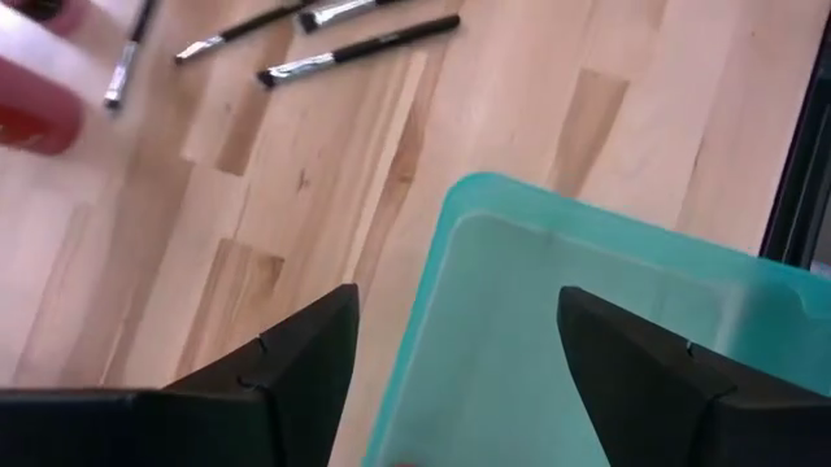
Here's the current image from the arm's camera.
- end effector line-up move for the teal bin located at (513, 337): 5cm right and 9cm down
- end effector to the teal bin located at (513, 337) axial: 12cm
